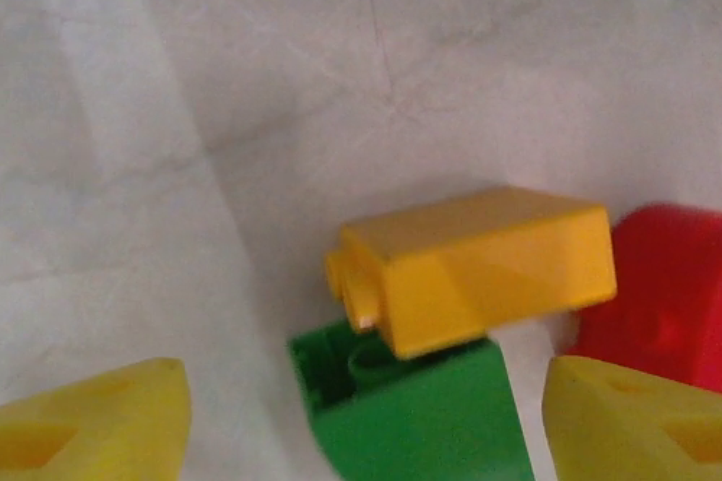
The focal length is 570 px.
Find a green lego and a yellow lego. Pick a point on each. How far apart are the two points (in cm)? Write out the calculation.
Green lego: at (422, 431), depth ≈ 8.6 cm
Yellow lego: at (435, 273), depth ≈ 8.4 cm
Gap in the image plane ≈ 2.4 cm
Depth gap = 8.6 - 8.4 = 0.2 cm
Distance = √(gap in the image plane² + depth gap²) = √(2.4² + 0.2²) = 2.4 cm
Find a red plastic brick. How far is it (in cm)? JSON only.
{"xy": [698, 312], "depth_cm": 9.9}
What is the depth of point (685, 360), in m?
0.099
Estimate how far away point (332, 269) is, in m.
0.105
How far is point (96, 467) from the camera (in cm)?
6.2
